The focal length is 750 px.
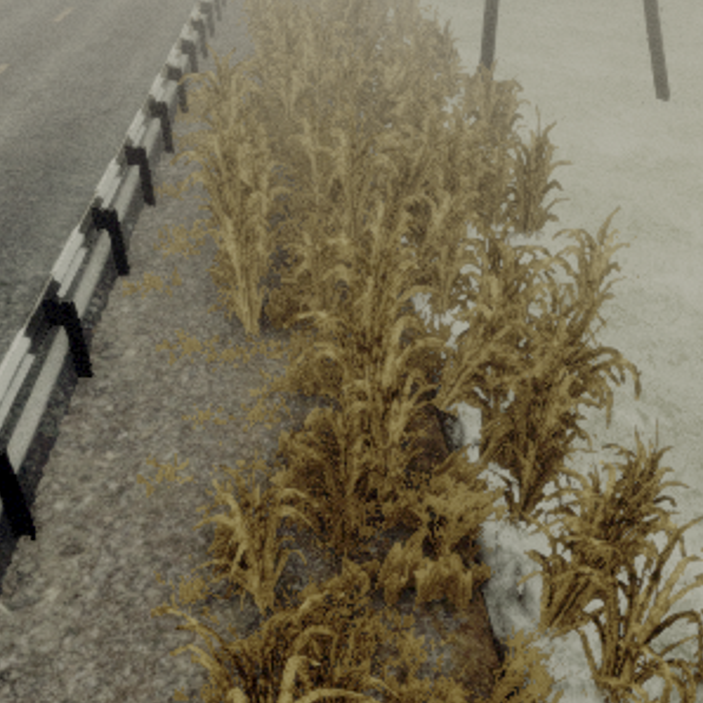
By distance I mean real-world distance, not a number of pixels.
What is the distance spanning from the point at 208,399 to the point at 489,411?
270 centimetres

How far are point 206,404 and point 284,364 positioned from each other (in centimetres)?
92

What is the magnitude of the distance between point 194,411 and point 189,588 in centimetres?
208

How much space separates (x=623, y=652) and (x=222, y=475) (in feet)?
11.3

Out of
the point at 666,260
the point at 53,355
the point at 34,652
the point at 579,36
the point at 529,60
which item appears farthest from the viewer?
the point at 579,36

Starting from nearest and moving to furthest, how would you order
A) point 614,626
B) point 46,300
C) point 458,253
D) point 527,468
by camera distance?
point 614,626, point 527,468, point 46,300, point 458,253

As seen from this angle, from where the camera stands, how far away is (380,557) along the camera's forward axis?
232 inches

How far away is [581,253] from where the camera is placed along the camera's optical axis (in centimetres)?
843

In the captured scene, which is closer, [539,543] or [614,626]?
[614,626]

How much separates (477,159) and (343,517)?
5.92 metres

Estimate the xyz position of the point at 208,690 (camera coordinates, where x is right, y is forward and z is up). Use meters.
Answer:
(-0.88, 5.01, -2.10)

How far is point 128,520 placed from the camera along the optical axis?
630 cm

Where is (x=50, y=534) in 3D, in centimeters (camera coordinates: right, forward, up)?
(-232, 619, -139)

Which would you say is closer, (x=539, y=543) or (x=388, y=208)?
(x=539, y=543)

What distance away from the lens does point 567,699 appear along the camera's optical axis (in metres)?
5.36

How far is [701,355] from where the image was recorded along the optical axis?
28.5 feet

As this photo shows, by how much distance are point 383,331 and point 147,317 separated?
404cm

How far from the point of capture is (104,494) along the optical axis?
21.4 feet

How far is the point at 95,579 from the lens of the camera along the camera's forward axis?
5.86 metres

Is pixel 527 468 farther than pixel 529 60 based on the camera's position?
No

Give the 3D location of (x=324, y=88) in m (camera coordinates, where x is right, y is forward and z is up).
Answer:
(-0.47, 13.62, 4.88)

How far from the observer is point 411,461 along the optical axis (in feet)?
22.3

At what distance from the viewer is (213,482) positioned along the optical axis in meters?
6.18
